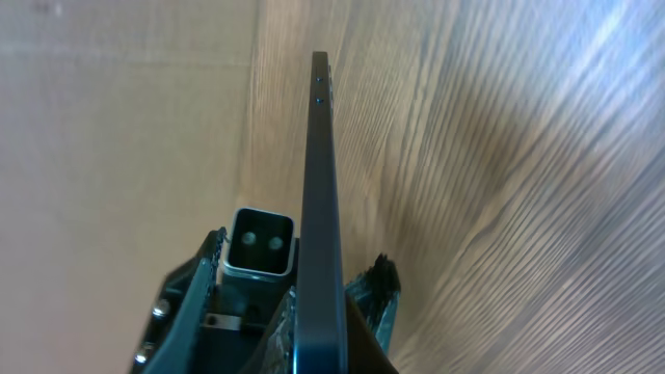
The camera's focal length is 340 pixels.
The Euclidean distance from the gripper fingertips to the small pale box at pixel (x=260, y=244) is thirteen centimetres.
